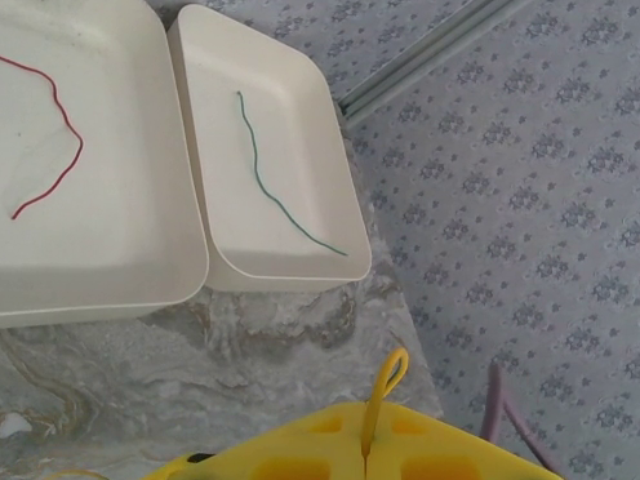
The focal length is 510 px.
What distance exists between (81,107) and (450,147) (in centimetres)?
56.9

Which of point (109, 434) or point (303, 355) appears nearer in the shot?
point (109, 434)

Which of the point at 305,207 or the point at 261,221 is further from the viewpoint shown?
the point at 305,207

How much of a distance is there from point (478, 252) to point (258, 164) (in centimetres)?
38.9

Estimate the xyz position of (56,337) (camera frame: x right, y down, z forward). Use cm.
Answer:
(-23.0, 8.5, 45.7)

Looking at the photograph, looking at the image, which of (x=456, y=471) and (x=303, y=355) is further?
(x=303, y=355)

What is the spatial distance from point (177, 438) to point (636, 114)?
701 millimetres

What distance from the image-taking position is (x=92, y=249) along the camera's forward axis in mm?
505

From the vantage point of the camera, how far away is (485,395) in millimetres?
825

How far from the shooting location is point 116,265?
51.7 centimetres

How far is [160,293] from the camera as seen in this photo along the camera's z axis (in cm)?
49.3

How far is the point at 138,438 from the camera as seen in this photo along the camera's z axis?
470 millimetres

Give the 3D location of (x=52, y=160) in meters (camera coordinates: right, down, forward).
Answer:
(-0.261, -0.078, 0.512)

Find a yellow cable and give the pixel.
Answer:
[387,376]

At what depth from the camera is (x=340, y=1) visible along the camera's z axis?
711mm

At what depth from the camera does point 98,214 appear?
0.524 metres

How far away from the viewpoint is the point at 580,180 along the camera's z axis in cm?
71.9

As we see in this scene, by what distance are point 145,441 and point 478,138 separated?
65.6 cm
